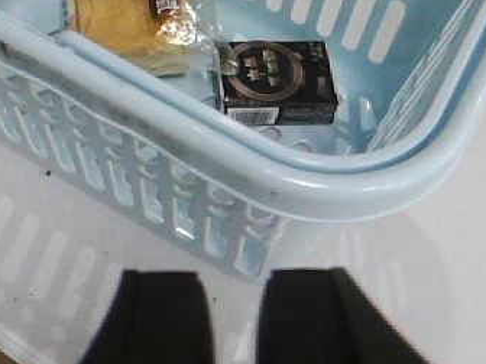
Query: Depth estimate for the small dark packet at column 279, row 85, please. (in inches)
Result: 17.1 inches
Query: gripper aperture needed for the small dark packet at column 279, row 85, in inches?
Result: 2.7 inches
